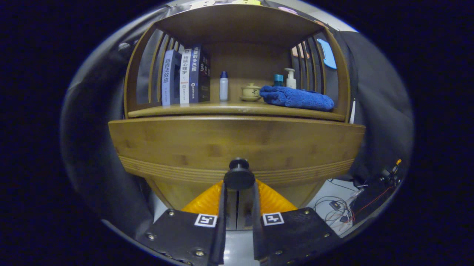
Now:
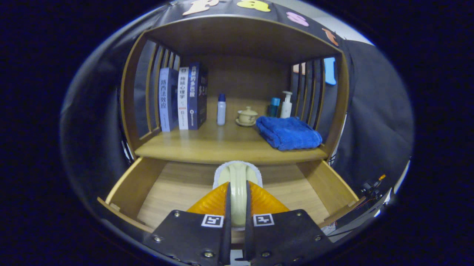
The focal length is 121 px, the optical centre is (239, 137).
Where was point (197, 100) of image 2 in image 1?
[199, 74]
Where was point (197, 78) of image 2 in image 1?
[199, 56]
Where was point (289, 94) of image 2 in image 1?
[292, 70]
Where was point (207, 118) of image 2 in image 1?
[210, 98]
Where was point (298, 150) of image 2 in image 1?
[309, 109]
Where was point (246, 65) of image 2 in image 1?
[246, 50]
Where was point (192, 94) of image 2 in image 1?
[193, 69]
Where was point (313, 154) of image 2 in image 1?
[327, 113]
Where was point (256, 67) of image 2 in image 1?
[256, 51]
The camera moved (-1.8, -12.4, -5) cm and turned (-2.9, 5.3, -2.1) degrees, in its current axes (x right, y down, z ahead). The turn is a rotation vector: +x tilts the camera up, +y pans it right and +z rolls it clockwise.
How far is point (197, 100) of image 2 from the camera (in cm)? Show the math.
Same point in image 1: (199, 74)
Lens distortion: too large to triangulate
Depth ≈ 36.0 cm
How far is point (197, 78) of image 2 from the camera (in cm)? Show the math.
Same point in image 1: (199, 56)
Lens distortion: too large to triangulate
Depth ≈ 32.1 cm
